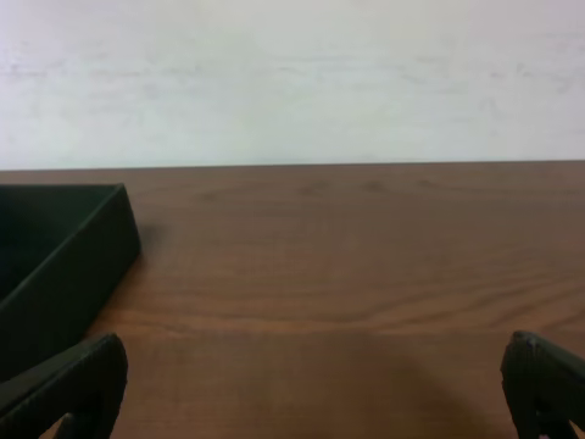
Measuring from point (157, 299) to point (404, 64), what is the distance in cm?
45.0

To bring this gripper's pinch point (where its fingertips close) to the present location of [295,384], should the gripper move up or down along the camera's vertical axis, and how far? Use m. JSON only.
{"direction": "down", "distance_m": 0.083}

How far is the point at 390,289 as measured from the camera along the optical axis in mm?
363

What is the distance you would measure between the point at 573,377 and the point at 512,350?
0.061 ft

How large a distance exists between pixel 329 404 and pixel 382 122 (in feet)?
1.455

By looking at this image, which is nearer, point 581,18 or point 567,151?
point 581,18

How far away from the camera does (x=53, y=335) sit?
294 mm

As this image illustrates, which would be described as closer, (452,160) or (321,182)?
(321,182)

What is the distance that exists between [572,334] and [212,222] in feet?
1.225

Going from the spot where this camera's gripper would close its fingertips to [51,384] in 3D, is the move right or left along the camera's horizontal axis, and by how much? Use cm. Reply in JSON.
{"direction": "left", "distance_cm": 4.8}

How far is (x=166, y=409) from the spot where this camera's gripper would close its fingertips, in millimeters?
217

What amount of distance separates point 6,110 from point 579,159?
0.892 meters

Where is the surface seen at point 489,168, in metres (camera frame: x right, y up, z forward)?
(0.299, 0.077, 0.586)

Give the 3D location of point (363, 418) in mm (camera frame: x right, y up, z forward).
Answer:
(47, -130, 256)

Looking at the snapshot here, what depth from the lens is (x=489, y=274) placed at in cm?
37.4

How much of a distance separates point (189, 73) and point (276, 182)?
19.9 cm

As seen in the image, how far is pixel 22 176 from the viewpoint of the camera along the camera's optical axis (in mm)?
624

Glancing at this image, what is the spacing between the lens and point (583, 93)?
0.569 meters

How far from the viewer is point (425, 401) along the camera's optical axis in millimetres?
264

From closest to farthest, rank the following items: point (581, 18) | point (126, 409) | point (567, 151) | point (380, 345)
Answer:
1. point (126, 409)
2. point (380, 345)
3. point (581, 18)
4. point (567, 151)

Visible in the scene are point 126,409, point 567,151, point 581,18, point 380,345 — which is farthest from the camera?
point 567,151

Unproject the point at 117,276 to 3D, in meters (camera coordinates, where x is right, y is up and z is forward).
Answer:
(-0.166, -0.054, 0.382)

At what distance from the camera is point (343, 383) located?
11.01 inches

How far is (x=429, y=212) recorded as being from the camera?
479mm

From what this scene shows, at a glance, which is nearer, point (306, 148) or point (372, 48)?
point (372, 48)

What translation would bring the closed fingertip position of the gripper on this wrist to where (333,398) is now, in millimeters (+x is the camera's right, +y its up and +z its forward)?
(25, -88, 176)

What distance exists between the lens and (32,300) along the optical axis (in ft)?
0.898
